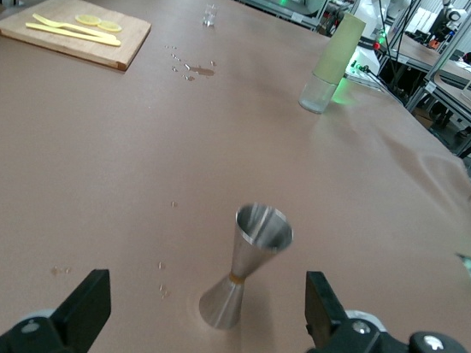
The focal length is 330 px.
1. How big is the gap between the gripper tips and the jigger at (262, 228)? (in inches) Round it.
It measures 4 in.
